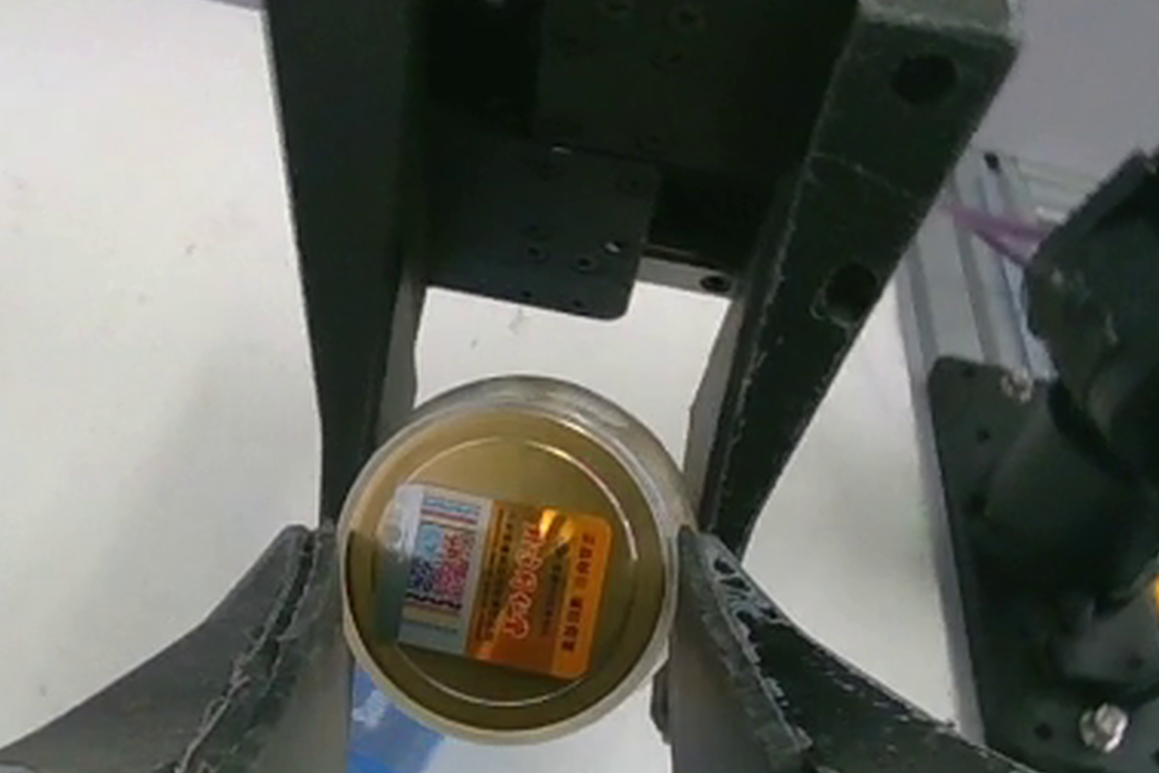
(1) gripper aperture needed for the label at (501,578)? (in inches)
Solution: approx. 0.9 in
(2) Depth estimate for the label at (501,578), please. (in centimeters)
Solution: approx. 13.6 cm
